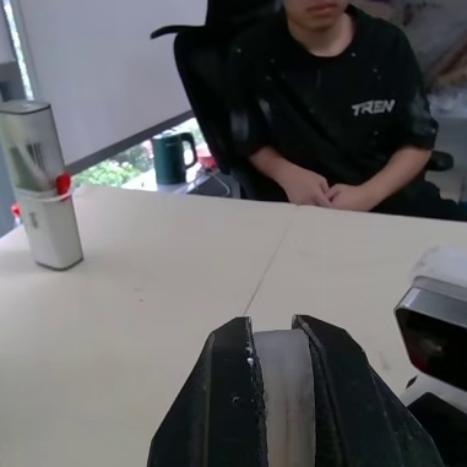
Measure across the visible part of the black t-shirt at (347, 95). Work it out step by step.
Physical size ≈ 40.9 cm
Endpoints: (231, 102), (423, 92)
Size in pixels = √((423 - 231)² + (102 - 92)²) = 192 px
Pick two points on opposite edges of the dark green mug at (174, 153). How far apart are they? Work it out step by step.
Physical size ≈ 13.8 cm
Endpoints: (172, 135), (178, 183)
Size in pixels = √((178 - 172)² + (183 - 135)²) = 48 px
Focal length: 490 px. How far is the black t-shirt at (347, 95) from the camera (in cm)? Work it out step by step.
Depth = focal length × physical size / size in pixels = 490 × 40.9 / 192 = 104.4 cm
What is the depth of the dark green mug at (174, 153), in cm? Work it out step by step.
Depth = focal length × physical size / size in pixels = 490 × 13.8 / 48 = 140.9 cm
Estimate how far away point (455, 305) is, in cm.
15.8
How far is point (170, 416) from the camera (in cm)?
7.3
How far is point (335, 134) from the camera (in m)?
0.984
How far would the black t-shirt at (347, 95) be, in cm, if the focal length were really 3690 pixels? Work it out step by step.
Depth = focal length × physical size / size in pixels = 3690 × 40.9 / 192 = 786.0 cm
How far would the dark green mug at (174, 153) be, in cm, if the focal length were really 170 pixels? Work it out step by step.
Depth = focal length × physical size / size in pixels = 170 × 13.8 / 48 = 48.9 cm
